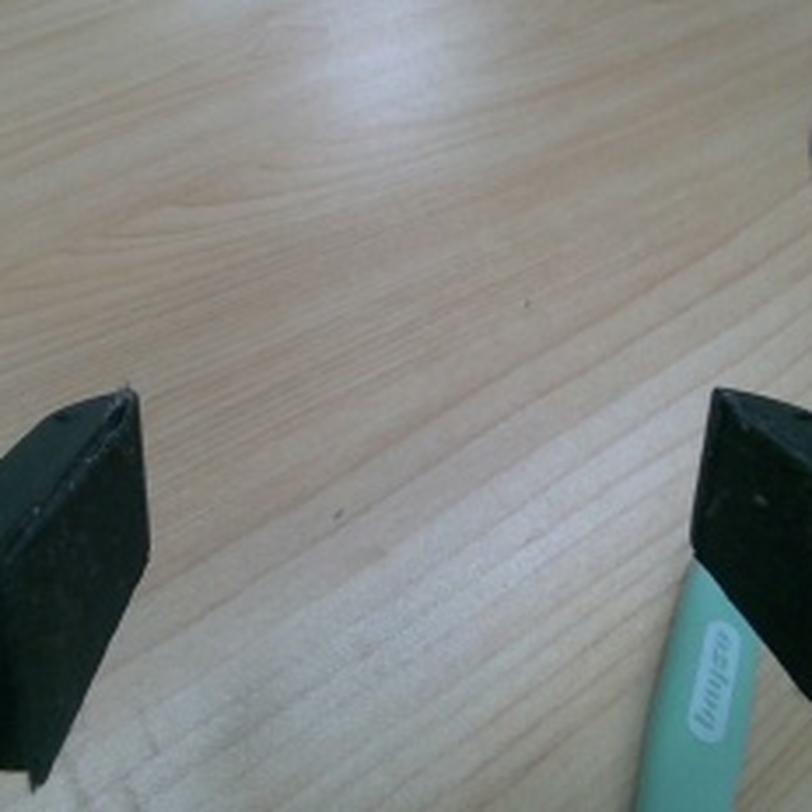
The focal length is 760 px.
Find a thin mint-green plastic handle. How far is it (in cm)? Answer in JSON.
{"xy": [708, 680], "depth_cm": 15.2}
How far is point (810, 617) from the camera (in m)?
0.08
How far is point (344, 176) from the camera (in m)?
0.24
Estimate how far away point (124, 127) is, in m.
0.25
